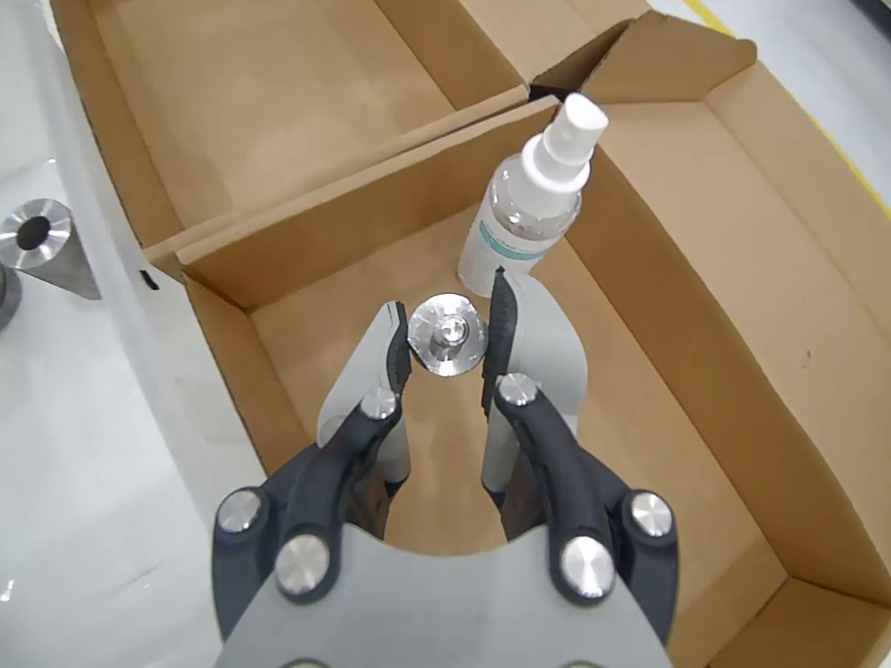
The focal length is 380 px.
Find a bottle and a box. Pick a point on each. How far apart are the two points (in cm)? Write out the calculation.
Bottle: pixel (533, 195), depth ≈ 14.4 cm
Box: pixel (752, 388), depth ≈ 19.1 cm
Difference in the image plane ≈ 15.2 cm
Depth difference = 19.1 − 14.4 = 4.7 cm
Distance = √(difference in the image plane² + depth difference²) = √(15.2² + 4.7²) = 15.9 cm
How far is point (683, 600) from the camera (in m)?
0.21
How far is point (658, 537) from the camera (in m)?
0.07
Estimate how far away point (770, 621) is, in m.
0.20
